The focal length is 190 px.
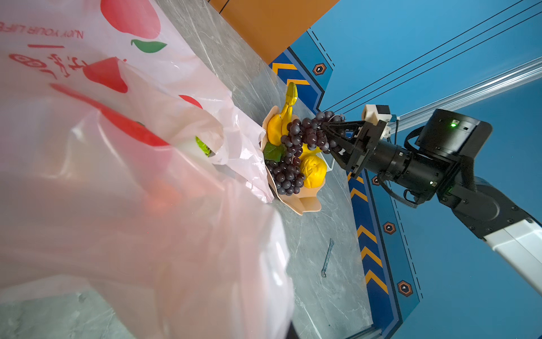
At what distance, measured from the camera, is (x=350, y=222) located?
2.461 ft

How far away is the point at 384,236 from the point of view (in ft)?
2.493

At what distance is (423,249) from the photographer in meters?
0.668

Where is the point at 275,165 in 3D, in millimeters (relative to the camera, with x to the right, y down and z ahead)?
(23, -4, 428)

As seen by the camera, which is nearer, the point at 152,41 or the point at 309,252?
the point at 152,41

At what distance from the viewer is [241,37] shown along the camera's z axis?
1.823 feet

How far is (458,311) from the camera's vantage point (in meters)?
0.567

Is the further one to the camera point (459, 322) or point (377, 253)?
point (377, 253)

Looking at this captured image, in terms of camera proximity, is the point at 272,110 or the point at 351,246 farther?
the point at 351,246

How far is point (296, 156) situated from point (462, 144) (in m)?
0.257

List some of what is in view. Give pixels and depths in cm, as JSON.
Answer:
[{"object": "bananas", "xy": [277, 129], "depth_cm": 44.0}, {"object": "plate", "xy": [305, 205], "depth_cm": 46.4}]

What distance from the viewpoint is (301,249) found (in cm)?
46.8

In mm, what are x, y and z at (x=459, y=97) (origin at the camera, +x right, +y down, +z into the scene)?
(734, -246, 715)

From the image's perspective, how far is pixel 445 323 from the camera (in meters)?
0.574

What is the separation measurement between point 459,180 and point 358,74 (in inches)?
20.92

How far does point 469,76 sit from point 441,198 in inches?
26.80

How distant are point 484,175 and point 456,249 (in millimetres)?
246

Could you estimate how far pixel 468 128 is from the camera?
0.857ft
